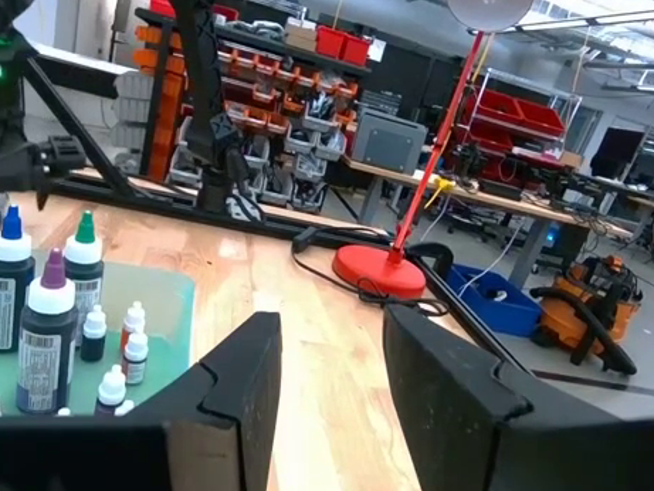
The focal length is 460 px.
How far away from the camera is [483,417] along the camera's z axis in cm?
6.4

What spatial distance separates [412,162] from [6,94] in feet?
6.831

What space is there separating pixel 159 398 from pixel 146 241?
1.913 ft

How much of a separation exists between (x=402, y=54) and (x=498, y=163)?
1130 mm

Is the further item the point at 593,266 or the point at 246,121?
the point at 593,266

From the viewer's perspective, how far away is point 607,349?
2.561 m

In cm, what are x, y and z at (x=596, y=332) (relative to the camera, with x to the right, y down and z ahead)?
(140.8, 45.9, 251.5)

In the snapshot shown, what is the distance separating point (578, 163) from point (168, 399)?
420.0 centimetres

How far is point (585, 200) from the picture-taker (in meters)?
3.708

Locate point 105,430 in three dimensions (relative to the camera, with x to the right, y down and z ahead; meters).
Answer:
(-0.017, 0.014, 0.033)

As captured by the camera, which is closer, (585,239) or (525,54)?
(585,239)

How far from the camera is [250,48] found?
2107 millimetres

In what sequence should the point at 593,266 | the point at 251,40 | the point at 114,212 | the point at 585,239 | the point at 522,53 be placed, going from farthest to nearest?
the point at 522,53 > the point at 585,239 > the point at 593,266 > the point at 251,40 > the point at 114,212

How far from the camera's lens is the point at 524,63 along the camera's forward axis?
4.876 meters

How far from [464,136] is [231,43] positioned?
2.156 metres

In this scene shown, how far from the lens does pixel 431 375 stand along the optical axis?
0.262 feet

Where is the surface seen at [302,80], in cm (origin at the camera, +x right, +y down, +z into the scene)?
(-11.7, -76.8, 211.9)

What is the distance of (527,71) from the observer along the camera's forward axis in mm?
4891

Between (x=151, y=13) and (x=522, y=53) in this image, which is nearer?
(x=151, y=13)

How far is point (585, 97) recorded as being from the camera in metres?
4.931

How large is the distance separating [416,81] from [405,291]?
3.365 metres

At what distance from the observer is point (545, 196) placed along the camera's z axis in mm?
3395

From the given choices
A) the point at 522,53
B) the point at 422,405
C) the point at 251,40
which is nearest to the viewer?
the point at 422,405
